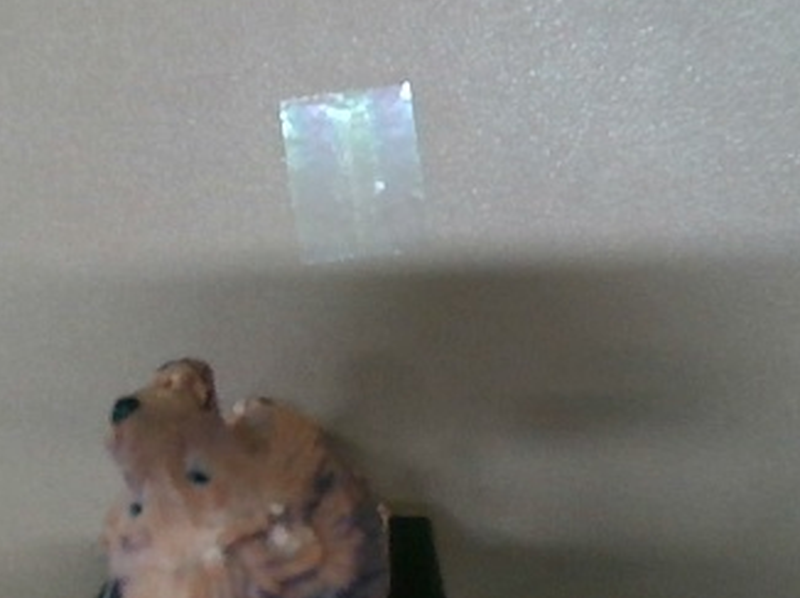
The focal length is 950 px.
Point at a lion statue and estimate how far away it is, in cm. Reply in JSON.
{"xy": [236, 545], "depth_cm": 11.2}
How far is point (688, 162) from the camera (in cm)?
16.2
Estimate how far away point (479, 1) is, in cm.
16.7
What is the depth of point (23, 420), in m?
0.184
